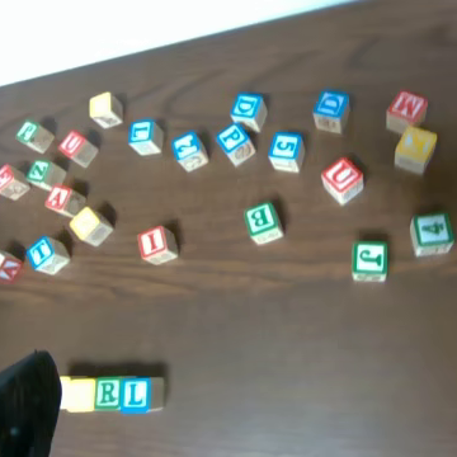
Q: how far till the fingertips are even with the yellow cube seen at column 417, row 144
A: 12.7 in
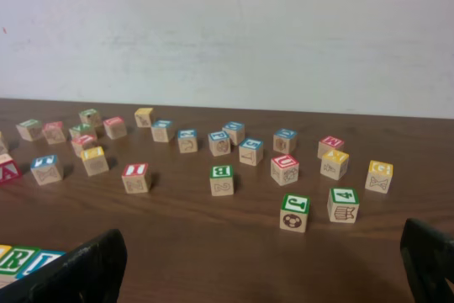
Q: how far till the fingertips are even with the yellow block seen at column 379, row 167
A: 10.2 in
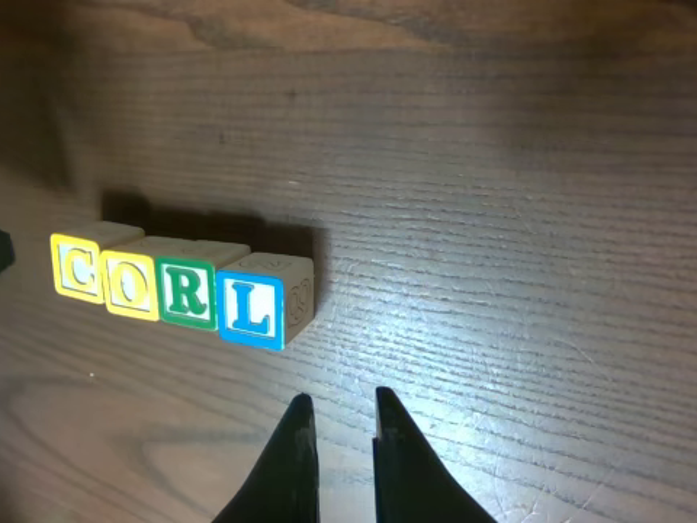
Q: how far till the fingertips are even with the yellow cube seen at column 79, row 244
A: 4.8 in
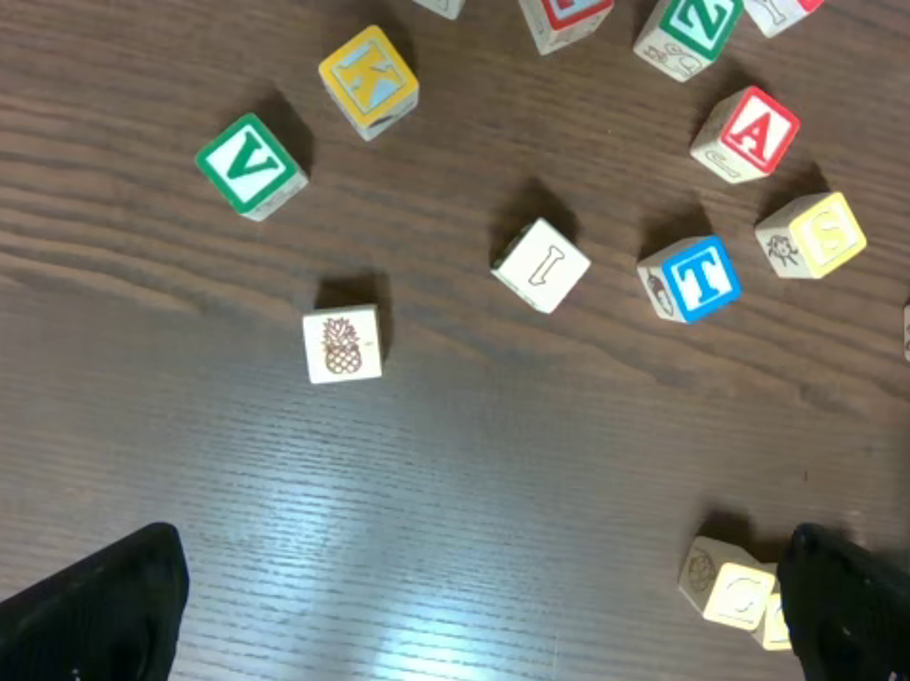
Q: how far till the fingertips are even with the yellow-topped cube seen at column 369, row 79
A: 7.9 in
